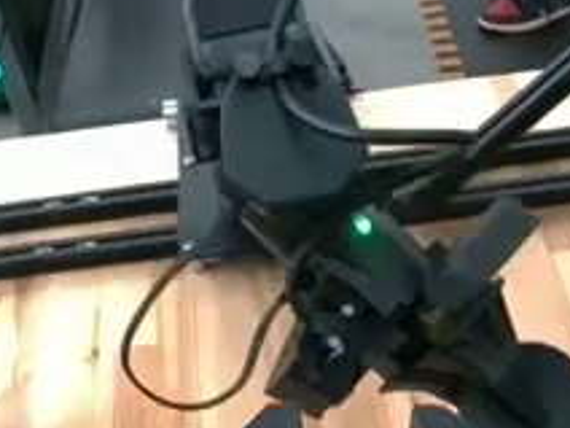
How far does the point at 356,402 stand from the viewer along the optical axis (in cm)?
61.0

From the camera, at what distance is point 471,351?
1.393 ft

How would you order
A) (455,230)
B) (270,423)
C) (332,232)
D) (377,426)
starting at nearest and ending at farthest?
(270,423) < (332,232) < (377,426) < (455,230)

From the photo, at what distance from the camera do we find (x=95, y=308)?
70.3 centimetres

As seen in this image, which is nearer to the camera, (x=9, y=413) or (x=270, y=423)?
(x=270, y=423)

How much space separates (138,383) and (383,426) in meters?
0.185

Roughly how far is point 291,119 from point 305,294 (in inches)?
3.31

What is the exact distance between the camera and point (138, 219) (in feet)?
2.505

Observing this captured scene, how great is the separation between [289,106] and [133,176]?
15.99 inches

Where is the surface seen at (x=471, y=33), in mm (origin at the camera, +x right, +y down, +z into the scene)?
(471, -448, 2238)

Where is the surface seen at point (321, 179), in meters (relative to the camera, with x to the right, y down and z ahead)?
(0.017, -0.015, 0.409)

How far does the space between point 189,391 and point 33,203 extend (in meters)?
0.251

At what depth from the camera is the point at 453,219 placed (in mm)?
739

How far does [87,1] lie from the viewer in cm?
253.4

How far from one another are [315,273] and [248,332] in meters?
0.259

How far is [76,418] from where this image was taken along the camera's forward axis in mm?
627

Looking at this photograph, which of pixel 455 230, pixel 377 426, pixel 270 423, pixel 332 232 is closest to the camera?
pixel 270 423

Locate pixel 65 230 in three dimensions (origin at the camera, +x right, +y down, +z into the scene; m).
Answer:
(-0.190, 0.015, 0.761)

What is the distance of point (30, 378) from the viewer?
658 mm

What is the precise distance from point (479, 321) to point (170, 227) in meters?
0.373

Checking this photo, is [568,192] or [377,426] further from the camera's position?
[568,192]

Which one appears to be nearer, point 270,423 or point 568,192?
point 270,423

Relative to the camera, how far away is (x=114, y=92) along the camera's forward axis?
7.216 ft
